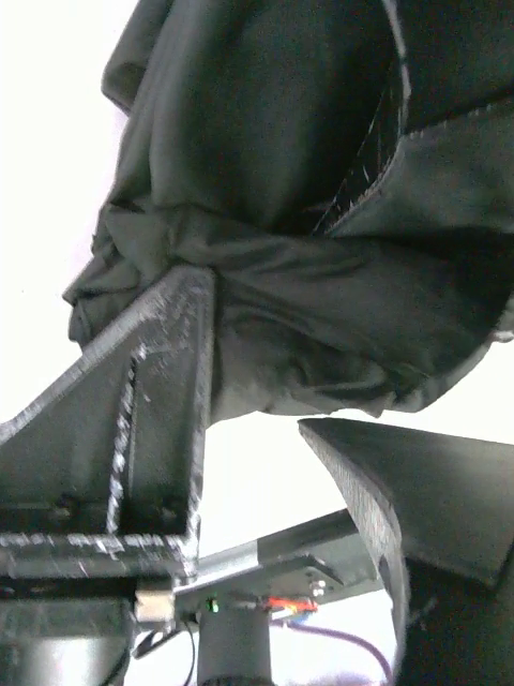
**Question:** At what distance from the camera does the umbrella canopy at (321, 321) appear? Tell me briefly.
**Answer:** The camera is 12.0 cm from the umbrella canopy at (321, 321).

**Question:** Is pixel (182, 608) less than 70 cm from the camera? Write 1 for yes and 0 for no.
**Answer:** 1

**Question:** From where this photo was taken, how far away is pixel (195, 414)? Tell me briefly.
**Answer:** 13.3 cm or so.

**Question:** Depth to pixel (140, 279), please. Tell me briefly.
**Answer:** It's roughly 13.6 cm from the lens.

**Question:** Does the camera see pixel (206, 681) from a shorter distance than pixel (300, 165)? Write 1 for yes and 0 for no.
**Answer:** 0

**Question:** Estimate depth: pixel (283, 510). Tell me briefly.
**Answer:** Its depth is about 29.6 cm.

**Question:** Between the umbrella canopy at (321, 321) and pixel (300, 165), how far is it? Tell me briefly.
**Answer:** Close to 4.5 cm.

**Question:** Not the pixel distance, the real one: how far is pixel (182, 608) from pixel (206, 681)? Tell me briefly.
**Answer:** approx 6.5 cm

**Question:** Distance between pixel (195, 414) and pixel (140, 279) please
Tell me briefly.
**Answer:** ~4.7 cm

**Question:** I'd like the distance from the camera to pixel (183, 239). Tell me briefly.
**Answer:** Looks like 12.5 cm.

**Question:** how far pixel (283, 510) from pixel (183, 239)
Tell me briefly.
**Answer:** Somewhere around 23.2 cm.

